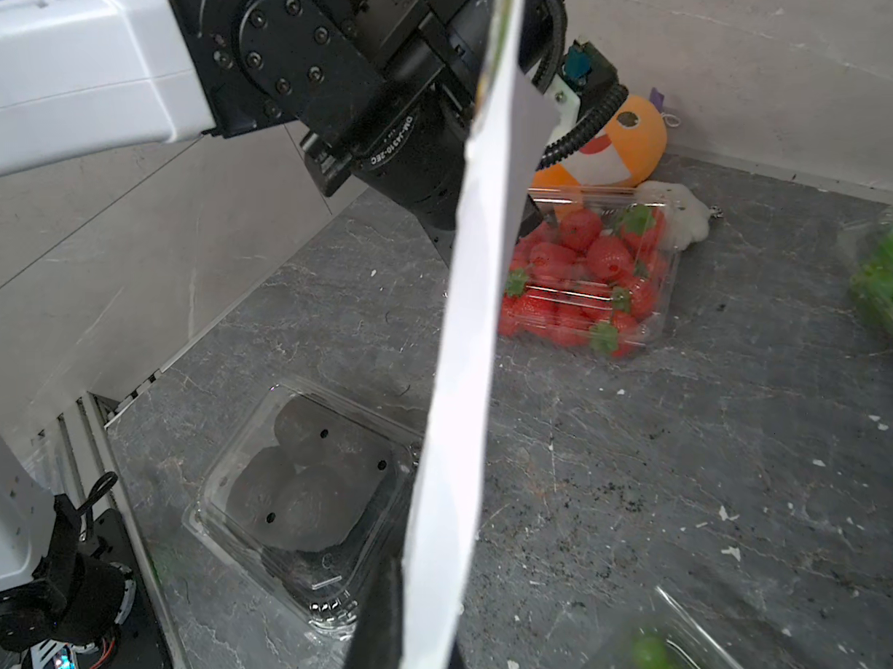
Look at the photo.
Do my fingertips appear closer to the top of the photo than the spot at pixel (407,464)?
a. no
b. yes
a
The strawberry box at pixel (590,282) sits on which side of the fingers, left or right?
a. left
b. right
b
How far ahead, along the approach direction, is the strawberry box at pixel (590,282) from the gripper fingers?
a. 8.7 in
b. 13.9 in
b
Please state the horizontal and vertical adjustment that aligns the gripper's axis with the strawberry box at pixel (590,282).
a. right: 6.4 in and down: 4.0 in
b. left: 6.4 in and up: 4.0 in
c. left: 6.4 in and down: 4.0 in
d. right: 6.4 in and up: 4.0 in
a
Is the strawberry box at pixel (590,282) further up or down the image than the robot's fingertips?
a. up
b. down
a
